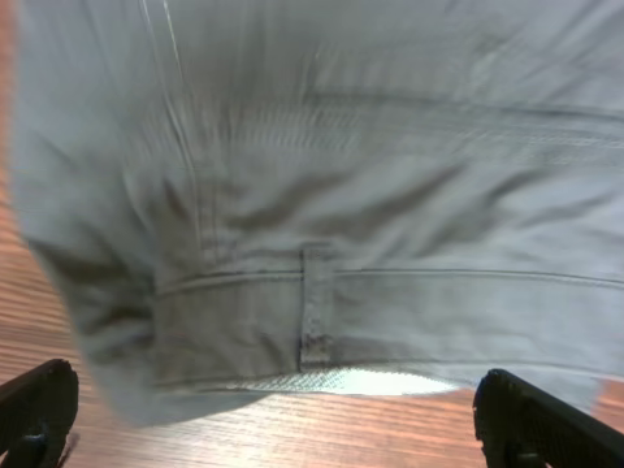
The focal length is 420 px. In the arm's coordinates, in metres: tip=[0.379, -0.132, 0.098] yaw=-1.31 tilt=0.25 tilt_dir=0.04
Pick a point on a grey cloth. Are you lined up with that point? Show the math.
Grey cloth: at (343, 186)
Going straight down, the gripper lands at: (265, 261)
Offset right in the picture ≈ 0.035 m
Offset up in the picture ≈ 0.035 m
Picture right, in the arm's axes = (cos(yaw), sin(yaw)) = (cos(-1.31), sin(-1.31)) = (0.258, -0.966)
Picture up, in the arm's axes = (-sin(yaw), cos(yaw)) = (0.966, 0.258)
Move = offset right * picture right + offset up * picture up = 0.035 * (0.258, -0.966) + 0.035 * (0.966, 0.258) = (0.043, -0.025) m
New position = tip + move = (0.379, -0.132) + (0.043, -0.025) = (0.422, -0.157) m
Length of the move = sqrt(0.043^2 + (-0.025)^2) = 0.050 m
Lined up (within 0.02 m)? 0.050 >= 0.02, so no
